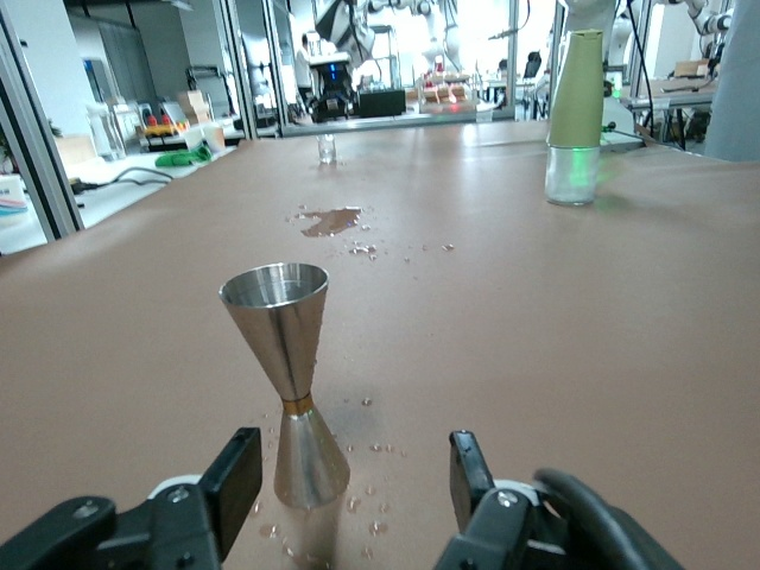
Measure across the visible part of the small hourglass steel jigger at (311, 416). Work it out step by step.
True size: about 12.6 cm
Endpoints: (268, 265), (335, 500)
Apparent size = sqrt((335 - 268)^2 + (500 - 265)^2) = 244 px
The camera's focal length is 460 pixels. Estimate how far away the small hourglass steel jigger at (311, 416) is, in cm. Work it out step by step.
Distance = focal length * true size / apparent size = 460 * 12.6 / 244 = 23.8 cm
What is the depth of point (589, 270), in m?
0.47
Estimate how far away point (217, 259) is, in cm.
58.4
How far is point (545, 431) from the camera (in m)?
0.27
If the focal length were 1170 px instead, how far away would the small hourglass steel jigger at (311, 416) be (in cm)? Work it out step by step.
Distance = focal length * true size / apparent size = 1170 * 12.6 / 244 = 60.4 cm
